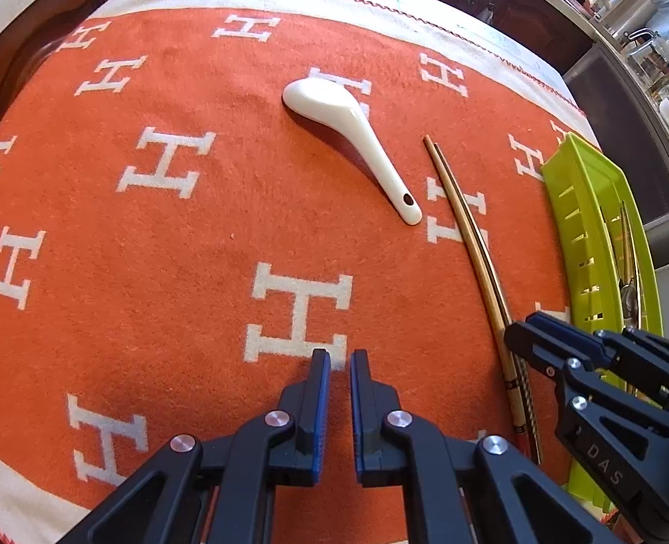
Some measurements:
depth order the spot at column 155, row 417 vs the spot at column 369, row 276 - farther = The spot at column 369, row 276
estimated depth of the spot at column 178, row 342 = 0.122 metres
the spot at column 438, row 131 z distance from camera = 0.197 metres
